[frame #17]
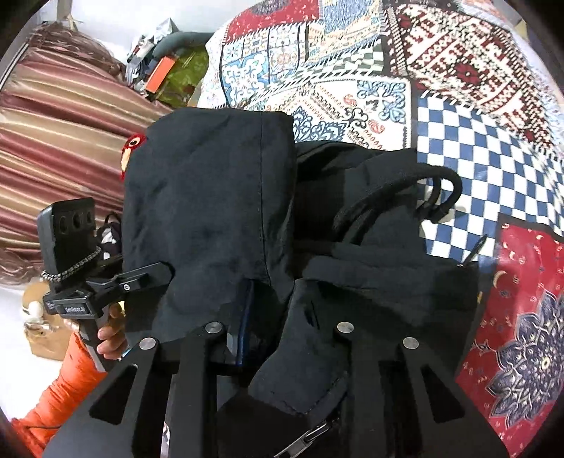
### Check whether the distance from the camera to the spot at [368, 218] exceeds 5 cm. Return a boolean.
true

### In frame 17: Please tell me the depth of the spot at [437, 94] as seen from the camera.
12.3 cm

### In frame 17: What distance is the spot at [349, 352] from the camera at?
6.4 cm

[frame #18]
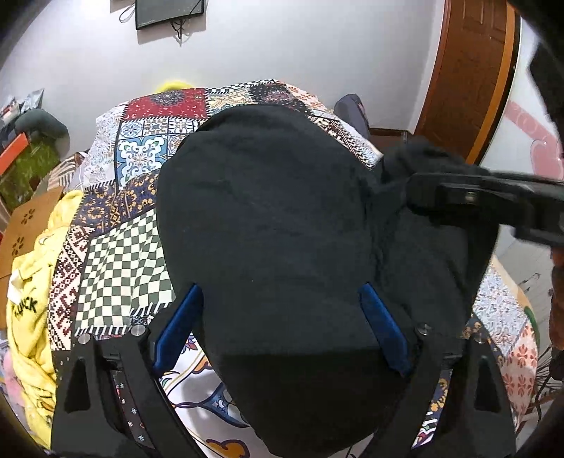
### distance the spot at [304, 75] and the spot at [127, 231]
143.1 cm

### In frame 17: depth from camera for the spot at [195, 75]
108.4 cm

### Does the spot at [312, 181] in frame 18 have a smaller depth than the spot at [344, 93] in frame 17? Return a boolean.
true

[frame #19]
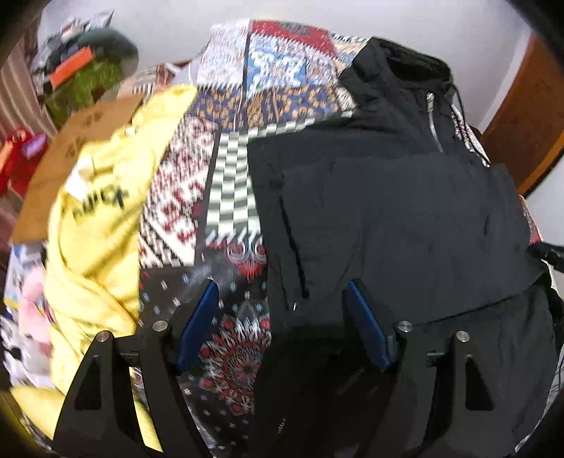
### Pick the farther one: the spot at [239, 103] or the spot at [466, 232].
the spot at [239, 103]

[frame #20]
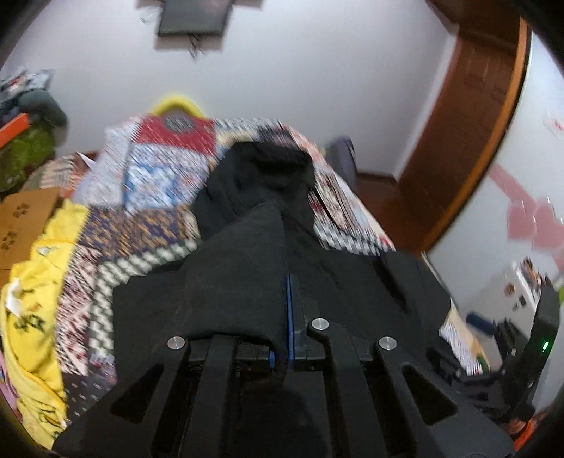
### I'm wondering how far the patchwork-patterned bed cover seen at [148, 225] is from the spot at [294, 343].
38.0 cm

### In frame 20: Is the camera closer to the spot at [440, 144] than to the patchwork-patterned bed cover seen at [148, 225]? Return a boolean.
false

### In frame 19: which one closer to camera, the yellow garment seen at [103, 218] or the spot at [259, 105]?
the yellow garment seen at [103, 218]

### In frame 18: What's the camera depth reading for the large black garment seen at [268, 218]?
11.4 cm

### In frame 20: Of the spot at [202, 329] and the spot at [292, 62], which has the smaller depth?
the spot at [202, 329]

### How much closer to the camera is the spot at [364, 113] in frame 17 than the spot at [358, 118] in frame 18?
113.5 cm

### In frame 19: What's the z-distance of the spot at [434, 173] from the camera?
20.4 cm

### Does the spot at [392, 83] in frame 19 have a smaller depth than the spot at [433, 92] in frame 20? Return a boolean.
true

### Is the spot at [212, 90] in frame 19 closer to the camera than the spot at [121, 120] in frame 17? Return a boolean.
true

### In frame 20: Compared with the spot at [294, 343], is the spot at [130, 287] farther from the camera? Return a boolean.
true

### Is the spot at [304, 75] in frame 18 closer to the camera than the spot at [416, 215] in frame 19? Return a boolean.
false

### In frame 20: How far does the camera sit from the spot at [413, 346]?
27.5 cm

